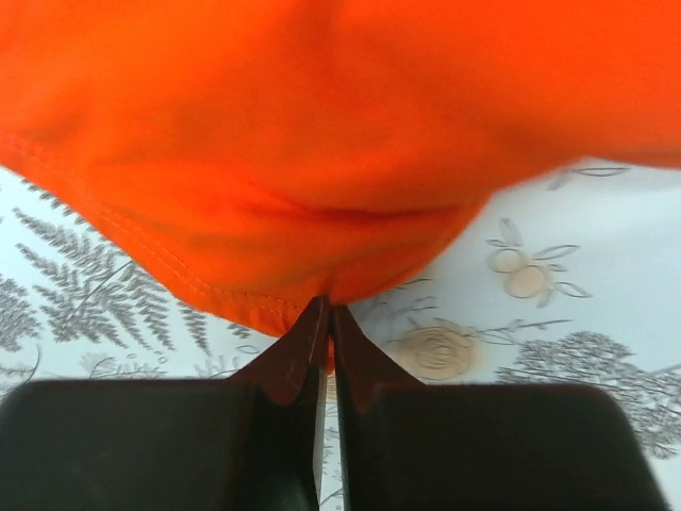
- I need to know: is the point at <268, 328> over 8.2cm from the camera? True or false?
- True
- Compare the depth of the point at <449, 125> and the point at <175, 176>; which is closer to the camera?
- The point at <449, 125>
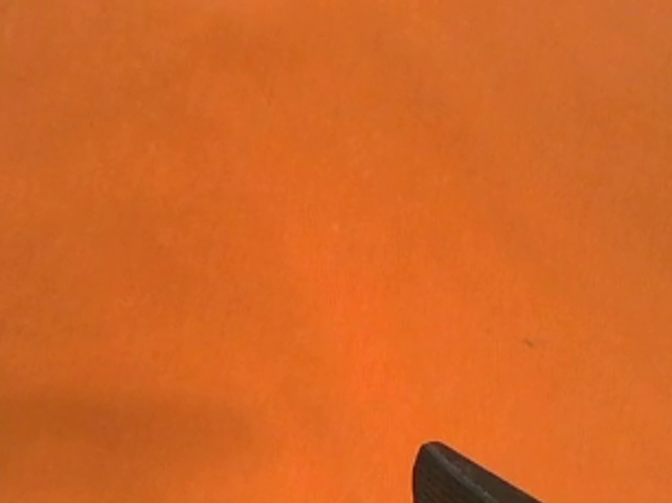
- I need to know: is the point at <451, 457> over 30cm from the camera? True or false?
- False
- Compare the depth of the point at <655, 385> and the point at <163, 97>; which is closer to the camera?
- The point at <163, 97>
